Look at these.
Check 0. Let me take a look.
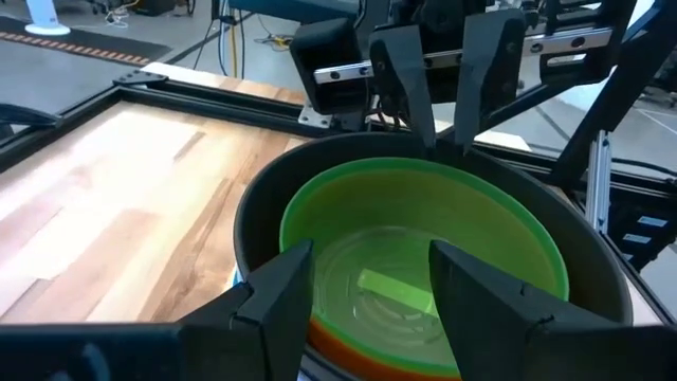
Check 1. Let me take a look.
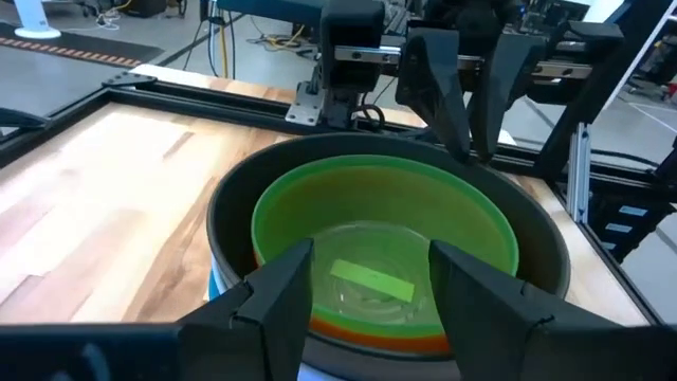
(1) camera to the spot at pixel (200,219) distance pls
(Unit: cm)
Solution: 36.7 centimetres
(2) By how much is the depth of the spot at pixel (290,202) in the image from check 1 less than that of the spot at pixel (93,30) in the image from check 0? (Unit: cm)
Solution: 297.3 centimetres
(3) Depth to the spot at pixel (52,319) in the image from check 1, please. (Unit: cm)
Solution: 25.8 centimetres
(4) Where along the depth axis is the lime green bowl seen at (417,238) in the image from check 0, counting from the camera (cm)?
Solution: 19.0 centimetres
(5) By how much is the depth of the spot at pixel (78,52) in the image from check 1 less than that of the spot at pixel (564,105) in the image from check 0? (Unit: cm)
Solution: 75.7 centimetres
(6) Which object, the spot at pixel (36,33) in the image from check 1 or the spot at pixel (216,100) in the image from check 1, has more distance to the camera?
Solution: The spot at pixel (36,33) in the image from check 1
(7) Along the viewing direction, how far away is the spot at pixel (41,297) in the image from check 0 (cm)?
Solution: 26.3 centimetres
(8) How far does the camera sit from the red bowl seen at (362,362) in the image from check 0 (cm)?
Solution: 11.0 centimetres
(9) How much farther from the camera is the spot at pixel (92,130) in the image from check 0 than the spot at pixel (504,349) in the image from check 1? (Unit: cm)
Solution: 38.5 centimetres
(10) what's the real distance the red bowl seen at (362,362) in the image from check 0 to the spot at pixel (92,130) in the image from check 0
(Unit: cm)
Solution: 49.9 centimetres
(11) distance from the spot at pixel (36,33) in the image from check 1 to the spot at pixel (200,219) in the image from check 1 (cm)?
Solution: 380.6 centimetres
